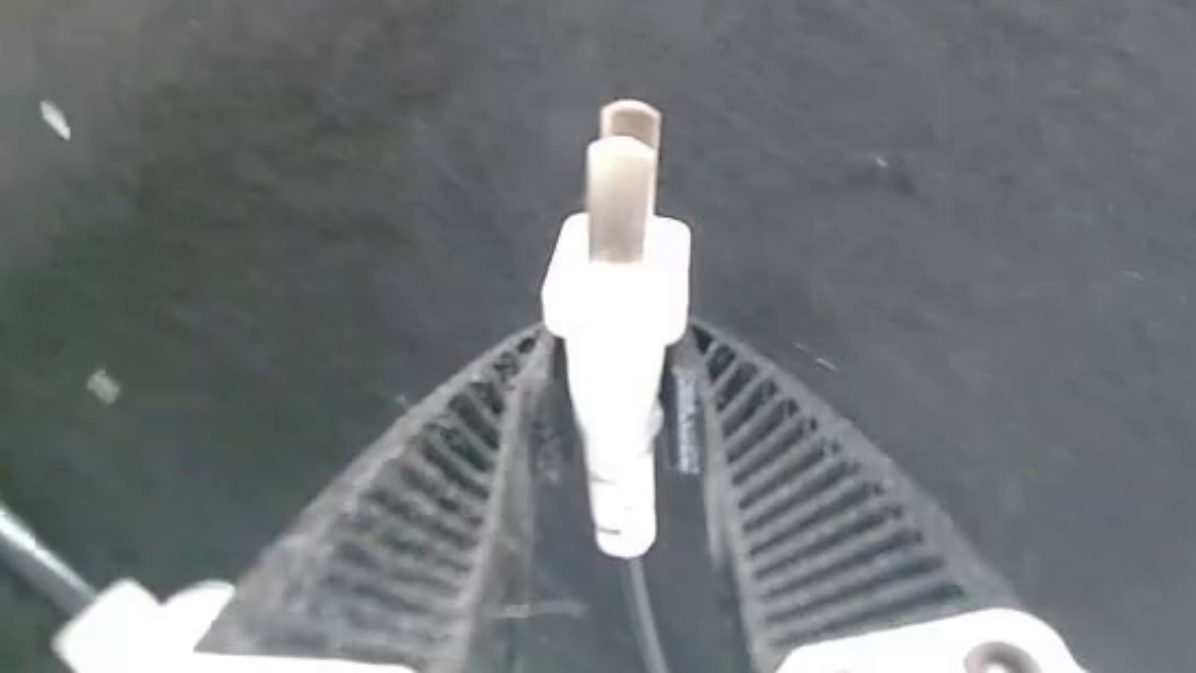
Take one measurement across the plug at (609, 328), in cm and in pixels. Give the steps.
True size ≈ 1.5 cm
Opposite edges: (546, 325), (685, 332)
Apparent size = √((685 - 546)² + (332 - 325)²) = 139 px
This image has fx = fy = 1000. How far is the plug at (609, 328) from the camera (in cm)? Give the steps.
Depth = focal length × true size / apparent size = 1000 × 1.5 / 139 = 10.8 cm
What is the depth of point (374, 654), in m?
0.08
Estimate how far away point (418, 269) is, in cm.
15.8
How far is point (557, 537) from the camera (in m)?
0.15
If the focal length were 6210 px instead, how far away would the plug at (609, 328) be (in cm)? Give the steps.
Depth = focal length × true size / apparent size = 6210 × 1.5 / 139 = 67.0 cm
